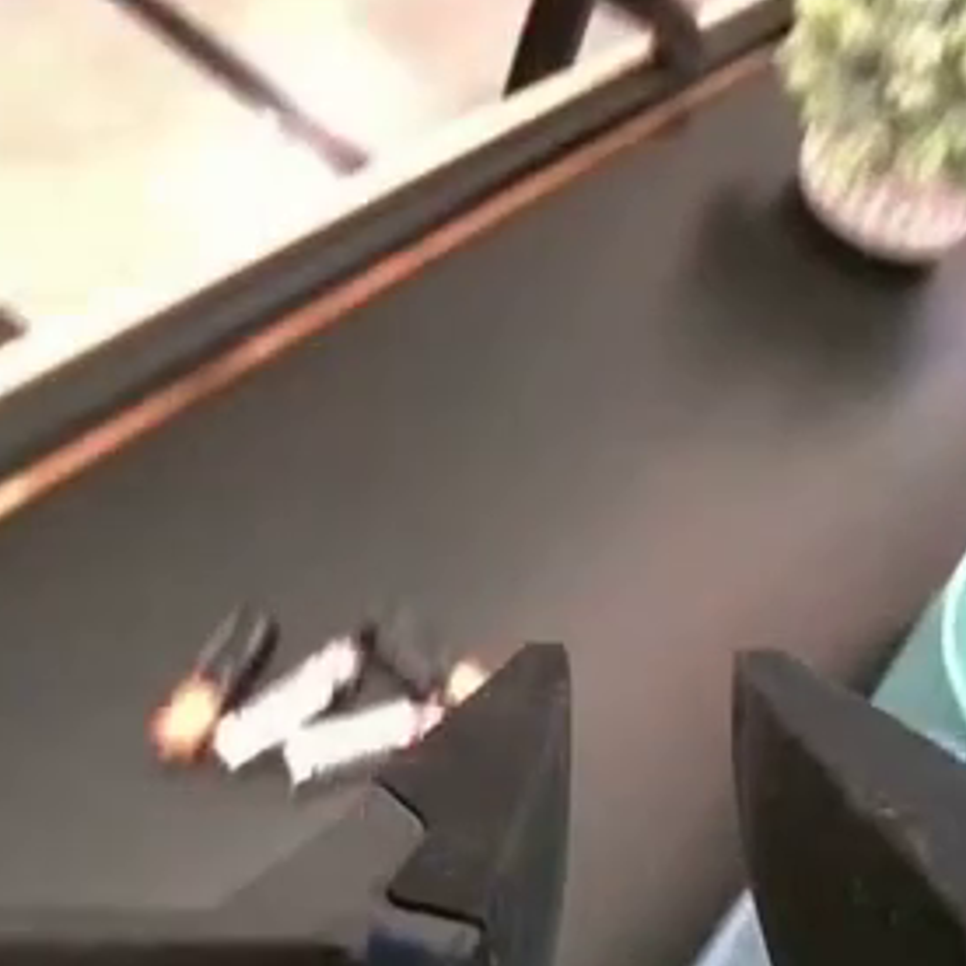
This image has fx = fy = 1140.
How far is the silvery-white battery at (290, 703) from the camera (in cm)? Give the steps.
True size ≈ 5.1 cm
Edges: (217, 757), (361, 652)
Size in the image = √((361 - 217)² + (757 - 652)²) = 178 px
Distance = focal length × true size / size in the image = 1140 × 5.1 / 178 = 32.7 cm
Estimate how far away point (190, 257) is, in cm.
40.3
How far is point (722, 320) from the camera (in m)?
0.496
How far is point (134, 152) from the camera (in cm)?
164.8
